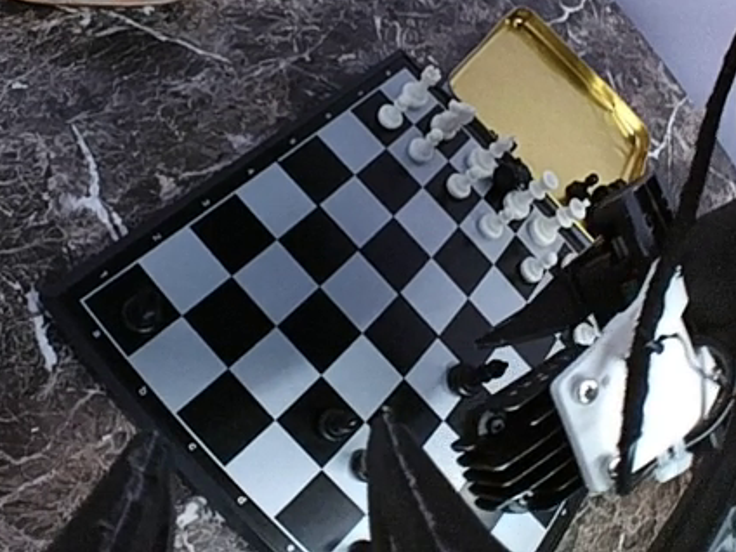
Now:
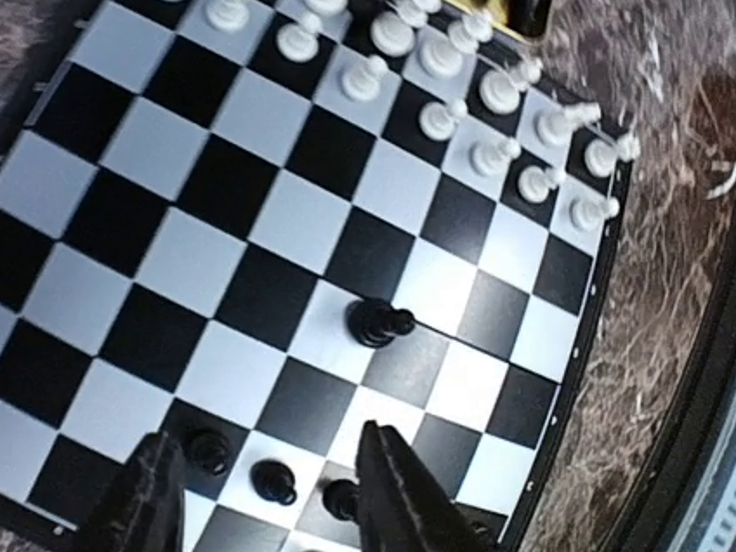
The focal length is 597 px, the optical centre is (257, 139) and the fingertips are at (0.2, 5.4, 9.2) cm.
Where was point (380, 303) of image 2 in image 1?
[471, 369]
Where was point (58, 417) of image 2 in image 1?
[231, 358]
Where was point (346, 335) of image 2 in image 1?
[444, 382]
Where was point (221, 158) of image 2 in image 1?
[395, 235]
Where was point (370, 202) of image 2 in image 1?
[479, 302]
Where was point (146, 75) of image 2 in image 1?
[362, 165]
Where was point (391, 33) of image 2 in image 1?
[519, 203]
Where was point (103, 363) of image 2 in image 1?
[280, 333]
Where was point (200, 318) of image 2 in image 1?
[355, 330]
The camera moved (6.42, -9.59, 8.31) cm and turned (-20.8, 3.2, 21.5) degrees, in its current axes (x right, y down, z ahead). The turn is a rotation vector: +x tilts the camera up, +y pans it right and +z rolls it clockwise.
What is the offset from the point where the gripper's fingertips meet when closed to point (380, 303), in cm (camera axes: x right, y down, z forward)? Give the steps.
Match in image 1: (471, 369)
Lens distortion: noticeable, but triangulation still works here
Corrected for the turn = (471, 369) rotated by (20.8, -3.2, -21.5) degrees = (452, 64)
Parallax in y = 64 - 303 = -239 px
Pixels from centre = 64 - 139 = -75 px
Depth = (focal length · move down - pixels from centre · move ahead) / parallax = (597 · (-9.59) - (-75) · 8.31) / (-239) = (-5725.23 - (-623.25)) / (-239) = -5101.98 / (-239) = 21.3 cm
Right of the camera ≈ 4.6 cm
Down from the camera ≈ 6.1 cm
Offset = (right, down, depth) - fingertips = (4.6, 6.1, 21.3) - (0.2, 5.4, 9.2) = (4.4, 0.7, 12.1) cm
Between the fingers? no
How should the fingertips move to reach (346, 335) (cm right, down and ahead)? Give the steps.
Match in image 1: (444, 382)
Lens distortion: noticeable, but triangulation still works here
Corrected for the turn = (444, 382) rotated by (20.8, -3.2, -21.5) degrees = (431, 84)
Parallax in y = 84 - 335 = -251 px
Pixels from centre = 84 - 139 = -55 px
Depth = (focal length · move down - pixels from centre · move ahead) / parallax = (597 · (-9.59) - (-55) · 8.31) / (-251) = (-5725.23 - (-457.05)) / (-251) = -5268.18 / (-251) = 21.0 cm
Right of the camera ≈ 3.3 cm
Down from the camera ≈ 7.2 cm
Offset = (right, down, depth) - fingertips = (3.3, 7.2, 21.0) - (0.2, 5.4, 9.2) = (3.1, 1.8, 11.8) cm
Between the fingers? no
